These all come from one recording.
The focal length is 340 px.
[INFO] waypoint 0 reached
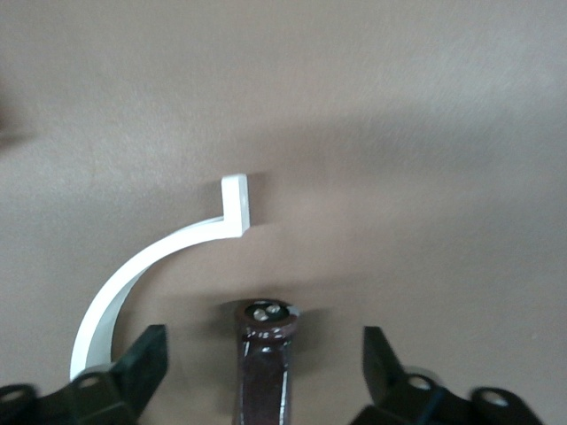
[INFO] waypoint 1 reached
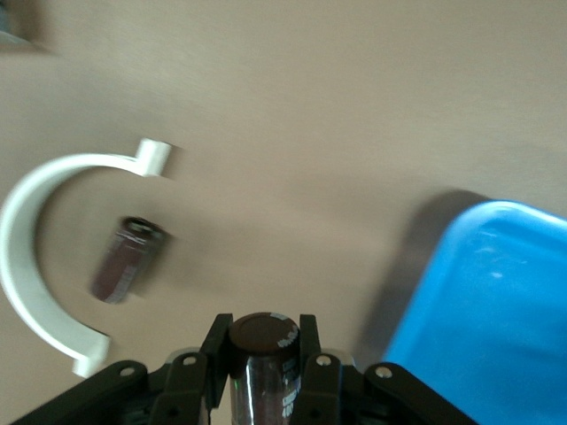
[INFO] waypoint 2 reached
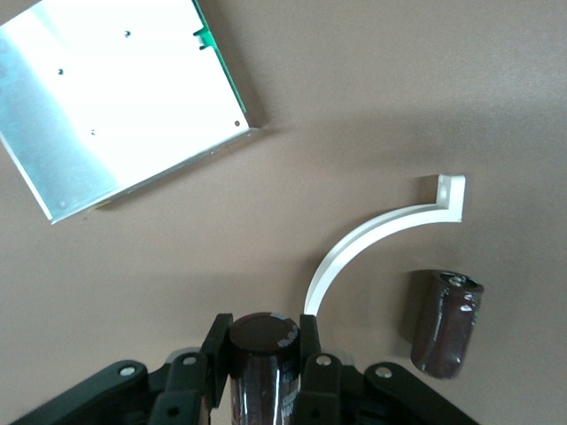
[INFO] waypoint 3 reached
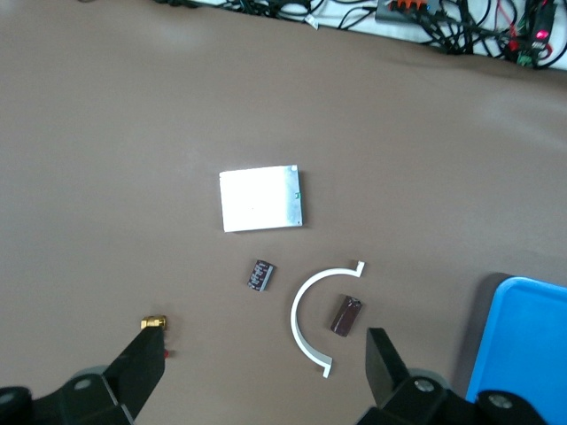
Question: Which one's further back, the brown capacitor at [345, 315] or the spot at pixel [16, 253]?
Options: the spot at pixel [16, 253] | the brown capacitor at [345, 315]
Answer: the spot at pixel [16, 253]

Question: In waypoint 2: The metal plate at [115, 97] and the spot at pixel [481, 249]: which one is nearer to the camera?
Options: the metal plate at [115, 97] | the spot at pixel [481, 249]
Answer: the metal plate at [115, 97]

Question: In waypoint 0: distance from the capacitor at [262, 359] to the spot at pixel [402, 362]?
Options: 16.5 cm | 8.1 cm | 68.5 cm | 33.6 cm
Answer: 8.1 cm

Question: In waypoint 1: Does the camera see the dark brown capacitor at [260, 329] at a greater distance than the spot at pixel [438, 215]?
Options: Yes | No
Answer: No

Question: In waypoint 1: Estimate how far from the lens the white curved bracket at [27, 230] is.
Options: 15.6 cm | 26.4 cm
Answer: 26.4 cm

